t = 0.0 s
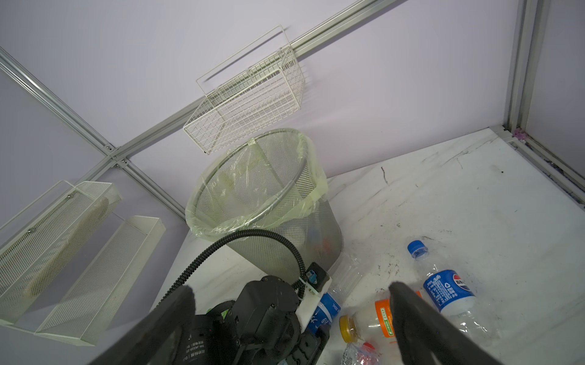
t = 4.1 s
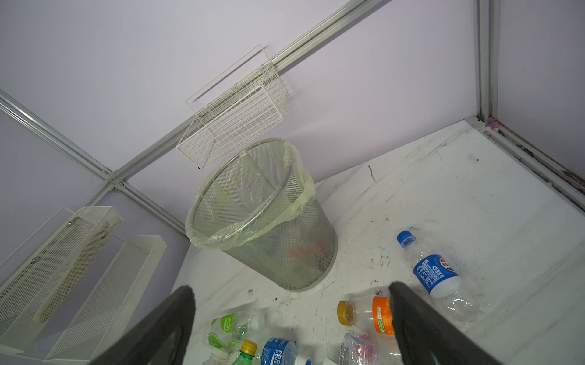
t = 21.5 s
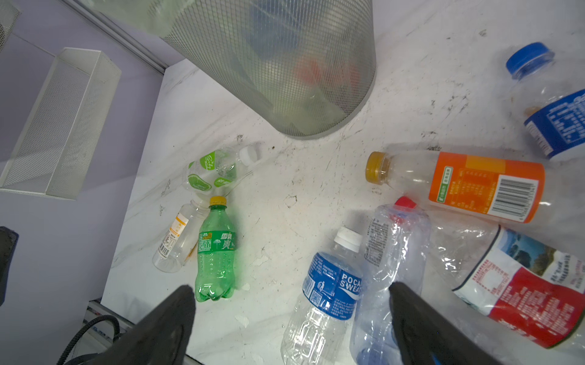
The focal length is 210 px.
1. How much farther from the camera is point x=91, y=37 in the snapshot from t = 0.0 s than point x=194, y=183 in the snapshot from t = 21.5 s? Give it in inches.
4.8
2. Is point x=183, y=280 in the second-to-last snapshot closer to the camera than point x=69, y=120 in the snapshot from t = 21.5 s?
no
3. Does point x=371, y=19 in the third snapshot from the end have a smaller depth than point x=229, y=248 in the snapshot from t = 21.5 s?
no
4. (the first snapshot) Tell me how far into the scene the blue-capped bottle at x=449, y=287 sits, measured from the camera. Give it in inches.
12.5
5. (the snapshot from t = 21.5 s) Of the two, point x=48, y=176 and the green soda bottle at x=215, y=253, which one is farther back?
point x=48, y=176
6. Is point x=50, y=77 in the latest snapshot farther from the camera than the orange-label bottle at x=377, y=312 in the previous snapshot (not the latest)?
yes
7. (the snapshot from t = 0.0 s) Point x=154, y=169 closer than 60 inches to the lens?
yes
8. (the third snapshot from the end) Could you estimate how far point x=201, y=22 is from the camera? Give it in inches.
18.6
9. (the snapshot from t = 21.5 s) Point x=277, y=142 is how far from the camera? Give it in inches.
15.6
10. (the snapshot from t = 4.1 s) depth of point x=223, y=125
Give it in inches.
24.7
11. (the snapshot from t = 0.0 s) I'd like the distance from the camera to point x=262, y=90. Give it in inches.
21.7
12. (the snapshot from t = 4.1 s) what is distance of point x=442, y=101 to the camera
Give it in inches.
22.4
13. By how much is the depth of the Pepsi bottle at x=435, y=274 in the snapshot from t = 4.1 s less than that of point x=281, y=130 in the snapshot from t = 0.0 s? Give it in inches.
4.5
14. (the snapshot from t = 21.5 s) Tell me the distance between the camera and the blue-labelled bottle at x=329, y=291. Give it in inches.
8.9
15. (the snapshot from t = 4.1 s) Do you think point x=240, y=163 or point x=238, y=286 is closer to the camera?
point x=240, y=163
